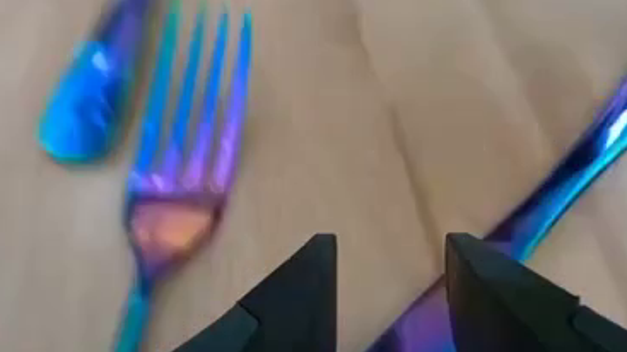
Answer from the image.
In the picture, if the blue-purple handle near (603,130) slid a little to the left, would the sideways gap between the blue-purple handle near (603,130) and the fork near (185,106) widen? Format: JSON -> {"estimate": "no"}
A point further along the ray from the fork near (185,106) past the blue-purple handle near (603,130) lies on which side of the blue-purple handle near (603,130), right or left? Format: JSON -> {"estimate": "right"}
